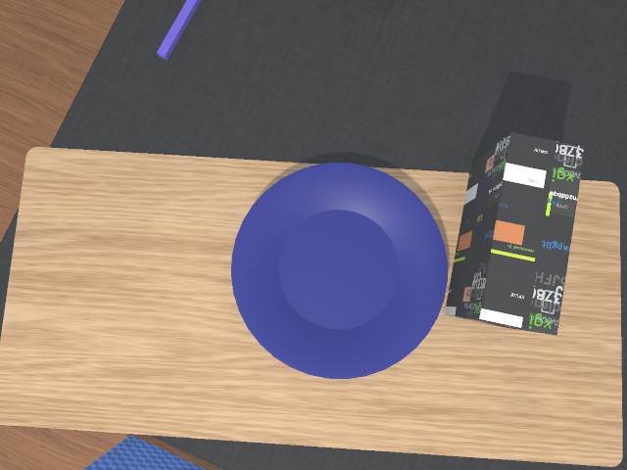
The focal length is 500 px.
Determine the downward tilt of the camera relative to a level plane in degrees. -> 83 degrees
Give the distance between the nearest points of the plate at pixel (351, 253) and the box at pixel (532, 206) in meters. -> 0.006 meters
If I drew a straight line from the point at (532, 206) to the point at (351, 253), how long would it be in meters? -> 0.150 meters
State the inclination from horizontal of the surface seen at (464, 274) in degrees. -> 90 degrees
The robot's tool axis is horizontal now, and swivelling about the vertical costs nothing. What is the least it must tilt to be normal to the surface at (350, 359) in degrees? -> 79 degrees
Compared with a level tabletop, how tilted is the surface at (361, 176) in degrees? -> 11 degrees
